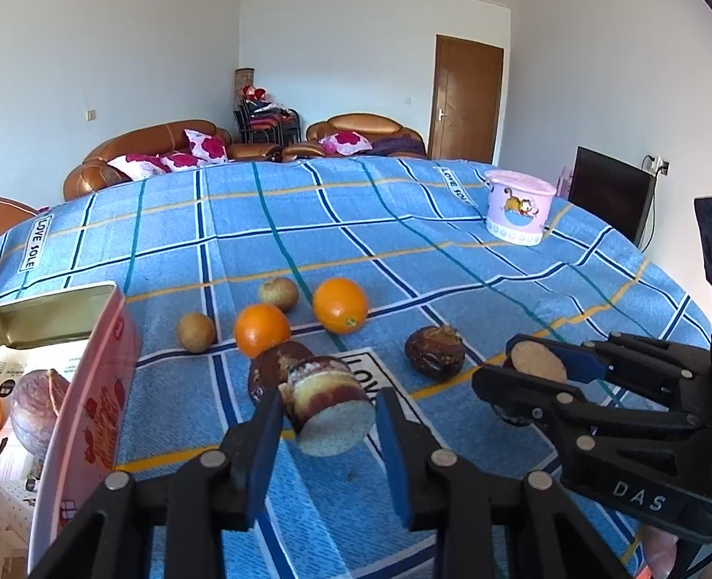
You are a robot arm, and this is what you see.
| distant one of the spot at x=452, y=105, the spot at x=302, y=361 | spot at x=452, y=105 |
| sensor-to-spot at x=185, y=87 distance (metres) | 2.655 |
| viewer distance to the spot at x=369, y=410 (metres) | 0.113 |
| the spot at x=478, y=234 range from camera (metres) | 0.402 |
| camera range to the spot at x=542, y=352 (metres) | 0.145 |
